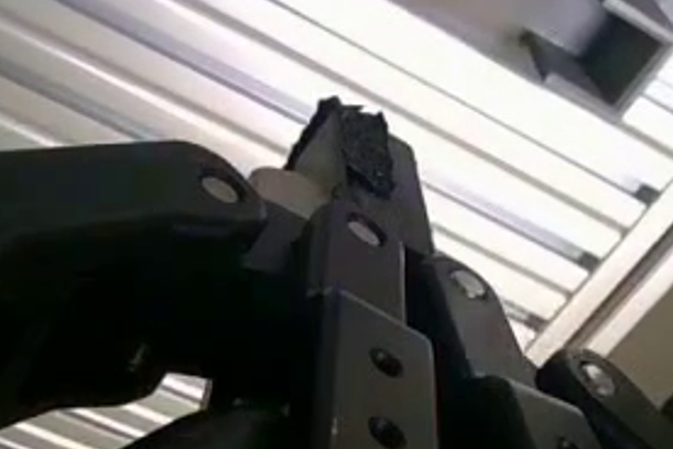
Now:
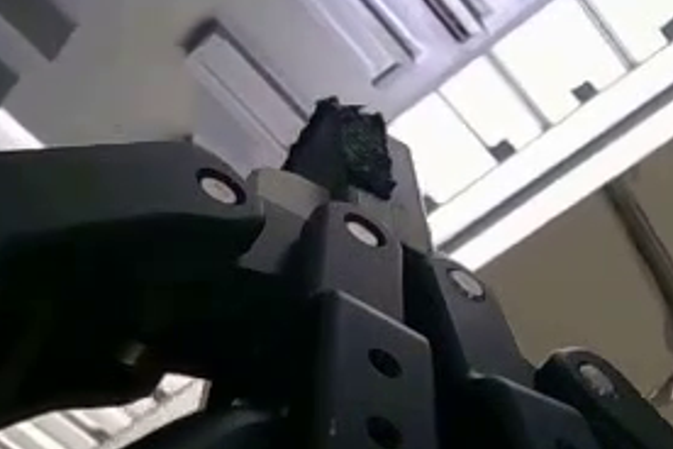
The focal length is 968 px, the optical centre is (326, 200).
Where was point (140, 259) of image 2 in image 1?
on the gripper
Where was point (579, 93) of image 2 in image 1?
out of view
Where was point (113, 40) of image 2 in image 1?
out of view
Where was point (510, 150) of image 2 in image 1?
out of view
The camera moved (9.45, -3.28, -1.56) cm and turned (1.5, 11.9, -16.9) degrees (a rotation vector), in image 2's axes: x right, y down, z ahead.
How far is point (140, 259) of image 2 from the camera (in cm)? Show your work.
In image 1: it moves with the camera, so can't triangulate
Estimated depth ≈ 9.9 cm
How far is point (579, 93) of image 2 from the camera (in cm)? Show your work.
In image 1: out of view, so can't triangulate
Estimated depth ≈ 38.2 cm
